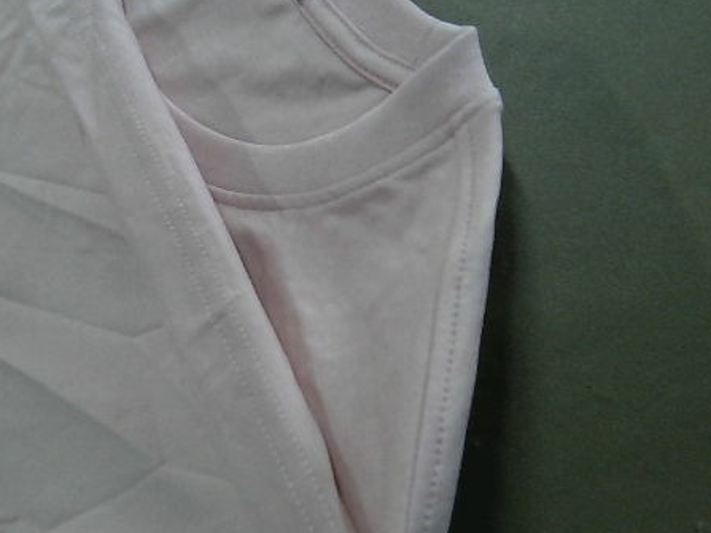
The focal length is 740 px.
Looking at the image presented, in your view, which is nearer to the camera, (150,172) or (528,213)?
(528,213)

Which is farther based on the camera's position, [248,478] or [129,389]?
[129,389]

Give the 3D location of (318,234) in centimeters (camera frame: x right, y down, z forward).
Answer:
(-1.1, -0.9, 21.7)

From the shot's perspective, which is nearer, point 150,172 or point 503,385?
point 503,385

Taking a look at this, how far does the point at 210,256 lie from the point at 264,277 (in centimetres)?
1.7

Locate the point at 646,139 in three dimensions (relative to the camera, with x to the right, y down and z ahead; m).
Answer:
(0.077, -0.034, 0.200)

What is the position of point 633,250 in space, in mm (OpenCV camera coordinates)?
(73, -4, 198)

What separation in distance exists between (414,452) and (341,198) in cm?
7.7

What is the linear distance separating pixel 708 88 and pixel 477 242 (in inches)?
2.87

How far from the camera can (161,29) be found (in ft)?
0.785

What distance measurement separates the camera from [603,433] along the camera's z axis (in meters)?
0.195

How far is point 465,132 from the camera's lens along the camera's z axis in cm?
20.6

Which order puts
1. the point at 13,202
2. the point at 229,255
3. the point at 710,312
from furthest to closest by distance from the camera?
the point at 13,202 → the point at 229,255 → the point at 710,312

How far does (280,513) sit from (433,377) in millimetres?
54

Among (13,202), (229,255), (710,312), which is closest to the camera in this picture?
(710,312)

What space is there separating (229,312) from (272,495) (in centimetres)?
5.1

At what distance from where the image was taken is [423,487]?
17.4 cm

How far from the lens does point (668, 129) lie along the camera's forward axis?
0.653 feet

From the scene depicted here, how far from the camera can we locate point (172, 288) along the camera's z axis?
22.0 cm

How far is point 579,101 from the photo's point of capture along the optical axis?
20.5cm

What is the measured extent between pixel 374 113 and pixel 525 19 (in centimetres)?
5.0

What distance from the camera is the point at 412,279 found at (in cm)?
20.2

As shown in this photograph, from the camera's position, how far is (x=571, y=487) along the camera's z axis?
0.196 metres
